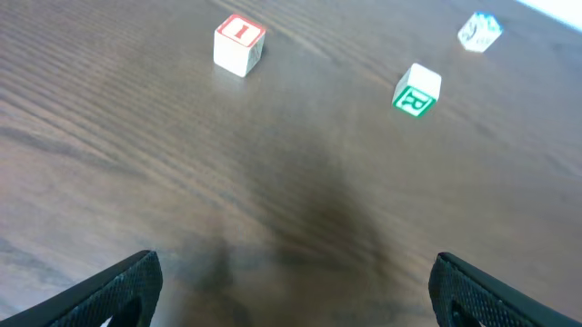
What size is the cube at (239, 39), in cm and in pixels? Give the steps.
True span ≈ 4.3 cm
Endpoints: (225, 68), (250, 20)
Apparent span = √((250 − 225)² + (68 − 20)²) = 54 px
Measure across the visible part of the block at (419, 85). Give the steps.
True span ≈ 4.2 cm
Endpoints: (406, 112), (428, 69)
Apparent span = √((428 − 406)² + (112 − 69)²) = 48 px
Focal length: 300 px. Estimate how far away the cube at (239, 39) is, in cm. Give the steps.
Distance = focal length × true span ÷ apparent span = 300 × 4.3 ÷ 54 = 23.9 cm
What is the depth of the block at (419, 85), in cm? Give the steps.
Distance = focal length × true span ÷ apparent span = 300 × 4.2 ÷ 48 = 26.2 cm
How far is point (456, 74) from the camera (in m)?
0.331
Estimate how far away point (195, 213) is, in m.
0.184
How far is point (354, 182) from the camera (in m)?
0.225
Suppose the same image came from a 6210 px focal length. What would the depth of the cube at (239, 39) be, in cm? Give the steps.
Distance = focal length × true span ÷ apparent span = 6210 × 4.3 ÷ 54 = 494.5 cm
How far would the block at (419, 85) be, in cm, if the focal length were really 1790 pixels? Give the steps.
Distance = focal length × true span ÷ apparent span = 1790 × 4.2 ÷ 48 = 156.6 cm
